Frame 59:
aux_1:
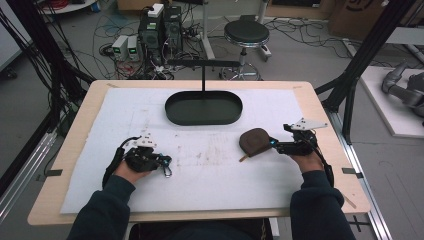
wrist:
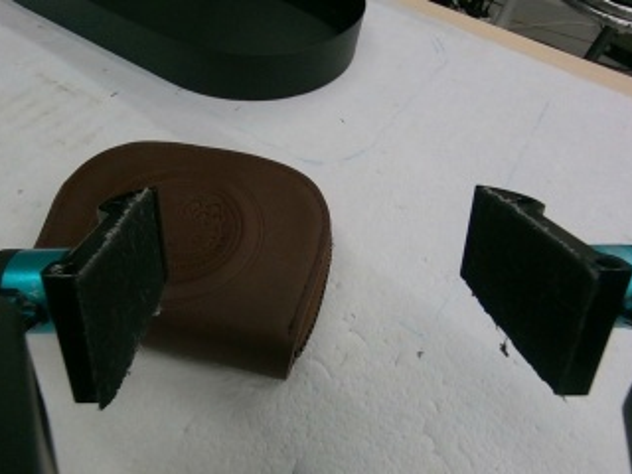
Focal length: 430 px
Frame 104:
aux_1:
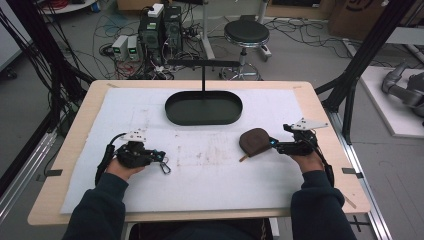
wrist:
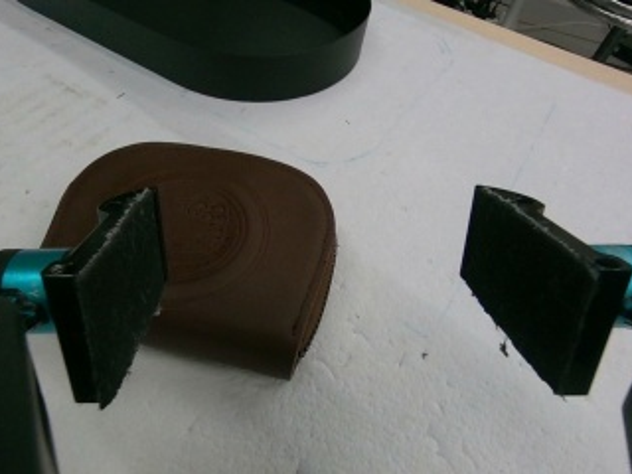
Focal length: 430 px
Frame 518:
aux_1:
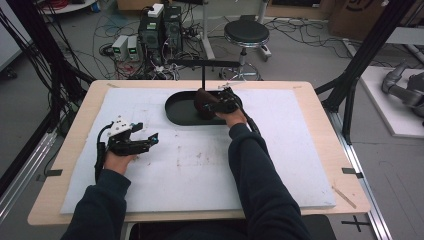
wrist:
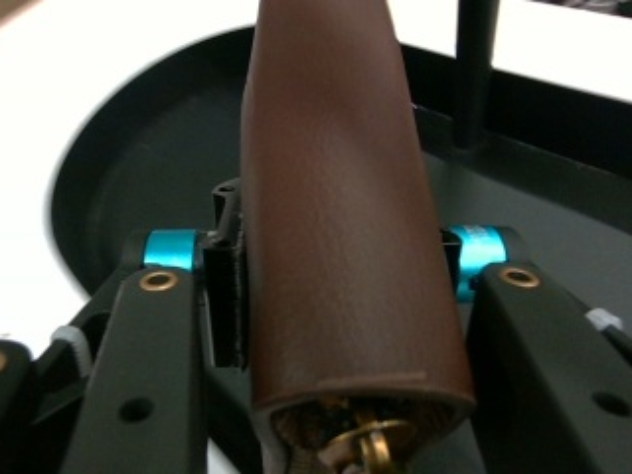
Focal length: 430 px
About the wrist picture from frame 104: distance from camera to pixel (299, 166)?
222 millimeters
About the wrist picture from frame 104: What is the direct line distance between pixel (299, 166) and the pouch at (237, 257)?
85 millimeters
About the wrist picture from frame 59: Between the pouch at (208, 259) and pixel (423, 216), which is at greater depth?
Pixel (423, 216)
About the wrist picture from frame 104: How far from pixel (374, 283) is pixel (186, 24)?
232 millimeters
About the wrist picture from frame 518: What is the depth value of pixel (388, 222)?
66 millimeters
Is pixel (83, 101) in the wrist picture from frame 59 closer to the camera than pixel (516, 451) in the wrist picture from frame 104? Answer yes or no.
No
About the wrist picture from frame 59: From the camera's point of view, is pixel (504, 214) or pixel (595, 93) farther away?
Pixel (595, 93)
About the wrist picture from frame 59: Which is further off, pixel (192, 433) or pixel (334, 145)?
Pixel (334, 145)
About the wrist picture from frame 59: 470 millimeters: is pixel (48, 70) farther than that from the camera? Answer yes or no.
No
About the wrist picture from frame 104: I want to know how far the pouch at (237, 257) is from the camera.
151 millimeters
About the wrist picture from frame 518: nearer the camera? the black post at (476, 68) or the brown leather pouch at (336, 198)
The brown leather pouch
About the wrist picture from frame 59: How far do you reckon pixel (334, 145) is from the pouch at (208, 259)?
114 millimeters
